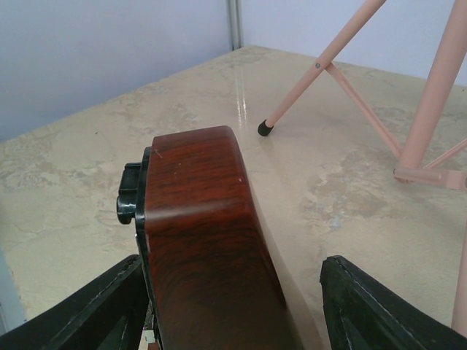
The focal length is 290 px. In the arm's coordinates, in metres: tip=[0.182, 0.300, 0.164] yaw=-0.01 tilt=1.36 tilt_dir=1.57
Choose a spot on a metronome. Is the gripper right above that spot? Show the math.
Metronome: at (197, 219)
Going straight down, the gripper lands at: (235, 272)
Offset right in the image ≈ -0.006 m
Offset up in the image ≈ -0.012 m (measured parallel to the ground, though from here the point appears above the landing spot)
Image right, in the arm's axes = (cos(yaw), sin(yaw)) = (cos(-0.01), sin(-0.01)) = (1.000, -0.010)
Image up, in the arm's axes = (-sin(yaw), cos(yaw)) = (0.010, 1.000)
Move = offset right * image right + offset up * image up = -0.006 * (1.000, -0.010) + (-0.012) * (0.010, 1.000) = (-0.006, -0.012) m
Goal = tip + move = (0.182, 0.300) + (-0.006, -0.012) = (0.176, 0.288) m
Distance to move = sqrt((-0.006)^2 + (-0.012)^2) = 0.013 m
Lined up (within 0.02 m)? 0.013 < 0.02, so yes
